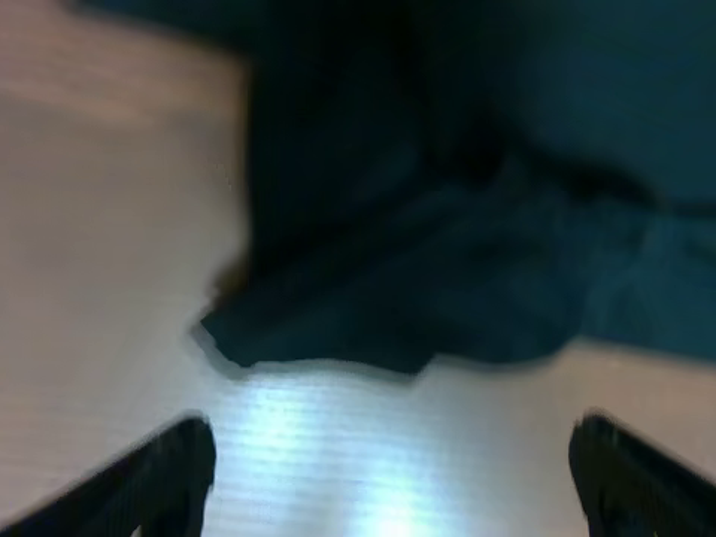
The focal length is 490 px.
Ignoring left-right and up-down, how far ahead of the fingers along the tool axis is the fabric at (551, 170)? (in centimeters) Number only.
13.5
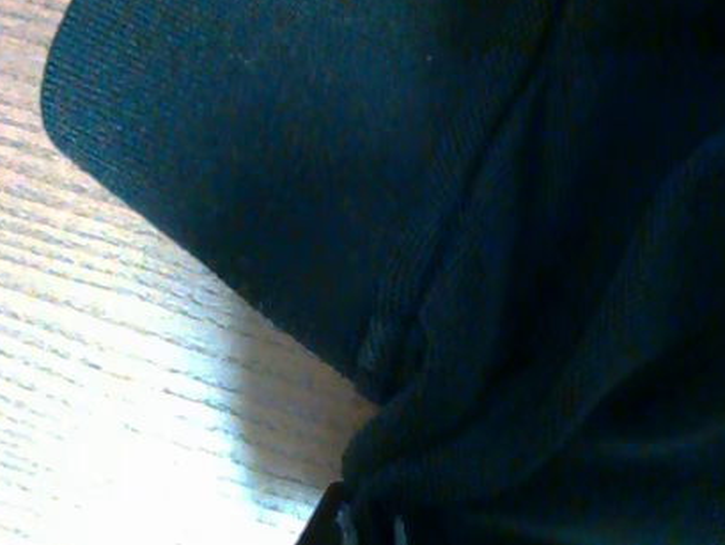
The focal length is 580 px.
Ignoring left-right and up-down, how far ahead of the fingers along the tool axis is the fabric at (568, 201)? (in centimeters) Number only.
1.8
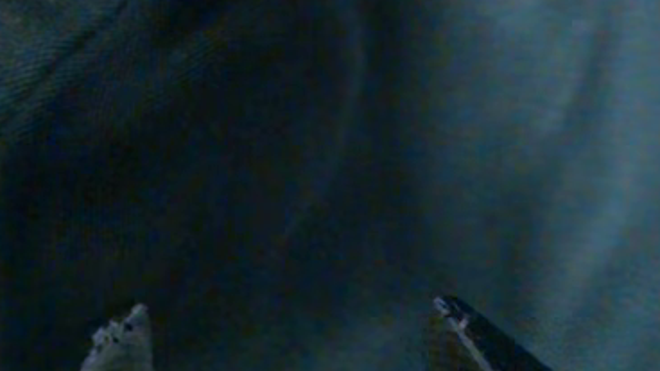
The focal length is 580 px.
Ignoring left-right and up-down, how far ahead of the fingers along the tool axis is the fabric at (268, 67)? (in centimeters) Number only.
4.9
